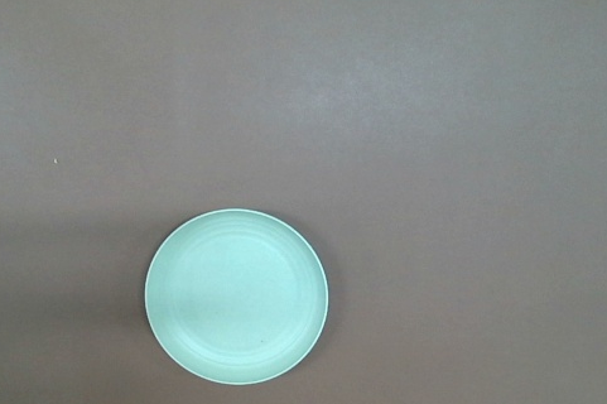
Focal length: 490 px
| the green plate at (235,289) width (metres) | 0.22 |
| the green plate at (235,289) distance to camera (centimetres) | 61 |
